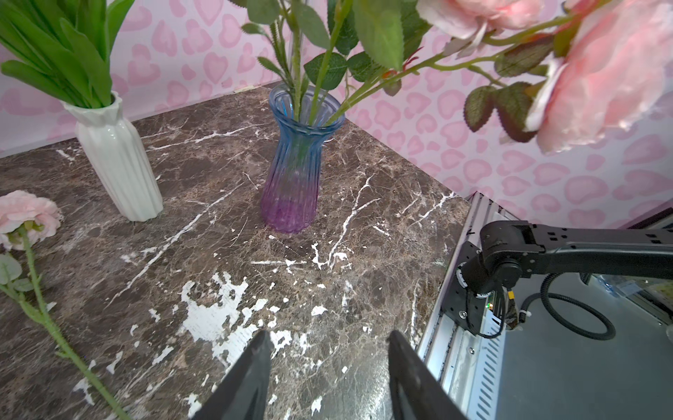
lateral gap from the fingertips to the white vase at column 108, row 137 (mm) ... 260 left
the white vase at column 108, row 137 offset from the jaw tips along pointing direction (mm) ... 223
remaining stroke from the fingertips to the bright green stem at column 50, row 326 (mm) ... 123
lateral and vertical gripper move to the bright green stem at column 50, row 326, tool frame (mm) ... 323 left / 148 down
